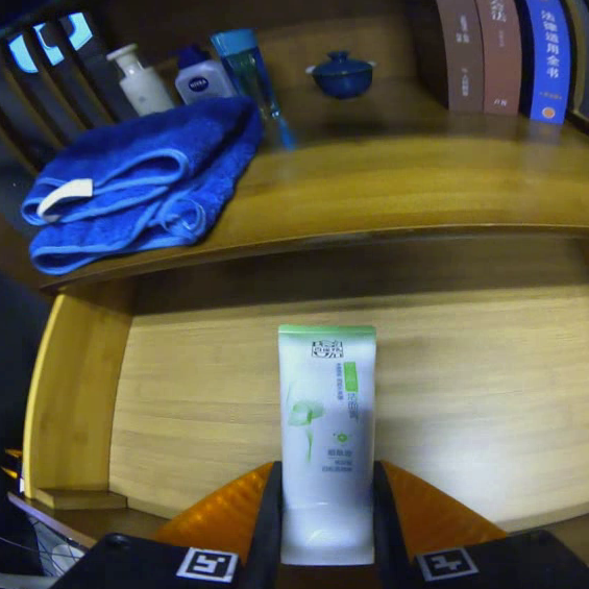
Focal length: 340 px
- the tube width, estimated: 1.4 in
